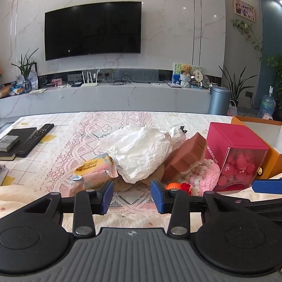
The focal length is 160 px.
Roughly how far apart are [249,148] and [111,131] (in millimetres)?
432

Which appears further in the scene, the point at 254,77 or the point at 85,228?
the point at 254,77

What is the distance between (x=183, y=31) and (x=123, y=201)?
2.136 meters

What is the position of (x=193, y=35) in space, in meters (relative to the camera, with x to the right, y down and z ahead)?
(0.703, -1.376, 1.707)

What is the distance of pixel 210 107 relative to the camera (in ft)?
6.120

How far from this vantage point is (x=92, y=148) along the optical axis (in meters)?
0.465

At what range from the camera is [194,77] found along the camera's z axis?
75.78 inches

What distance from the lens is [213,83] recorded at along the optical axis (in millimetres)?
1990

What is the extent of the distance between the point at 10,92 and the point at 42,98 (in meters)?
0.637

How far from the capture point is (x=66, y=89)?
5.659 feet

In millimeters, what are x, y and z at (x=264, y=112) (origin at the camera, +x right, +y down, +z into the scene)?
(2051, -475, 2084)

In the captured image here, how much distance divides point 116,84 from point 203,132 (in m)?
1.511

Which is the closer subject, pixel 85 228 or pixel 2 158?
pixel 85 228

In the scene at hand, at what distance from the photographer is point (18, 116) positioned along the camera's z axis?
1.796 meters

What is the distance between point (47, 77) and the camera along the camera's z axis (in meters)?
1.856

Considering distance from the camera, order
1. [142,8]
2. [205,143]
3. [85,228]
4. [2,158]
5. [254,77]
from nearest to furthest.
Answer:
[85,228] < [205,143] < [2,158] < [142,8] < [254,77]

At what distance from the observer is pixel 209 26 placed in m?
1.634
